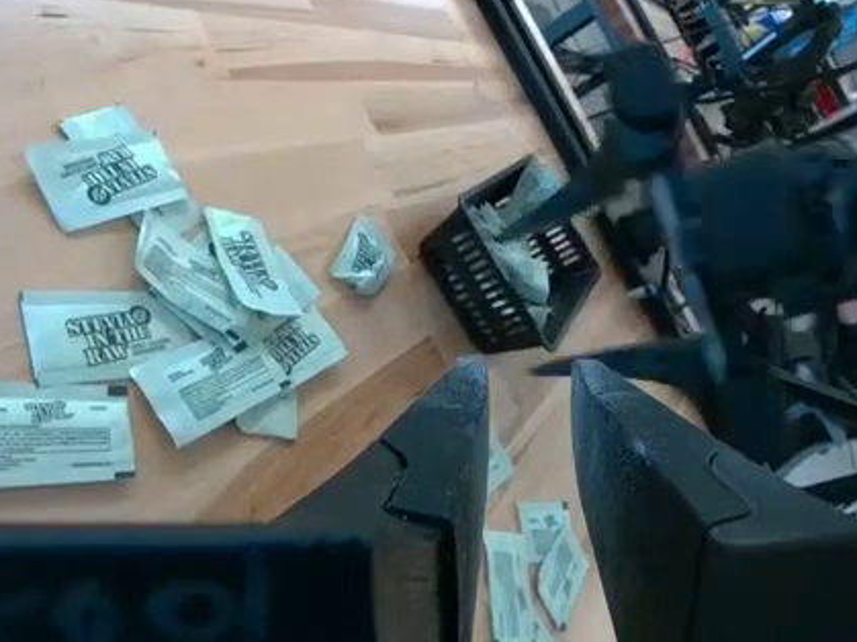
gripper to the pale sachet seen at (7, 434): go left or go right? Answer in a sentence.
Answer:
Compared with the jaws, the pale sachet seen at (7, 434) is off to the left.
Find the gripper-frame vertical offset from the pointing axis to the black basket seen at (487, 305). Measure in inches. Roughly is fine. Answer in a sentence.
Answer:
For the arm to point straight at the black basket seen at (487, 305), its up/down shift in the tool frame is 4 inches down.
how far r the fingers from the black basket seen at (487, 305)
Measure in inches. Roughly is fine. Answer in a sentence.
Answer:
The distance from the fingertips to the black basket seen at (487, 305) is 13 inches.
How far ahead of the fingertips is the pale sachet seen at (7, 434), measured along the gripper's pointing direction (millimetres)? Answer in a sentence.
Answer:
The axial distance from the jaws to the pale sachet seen at (7, 434) is 82 millimetres.
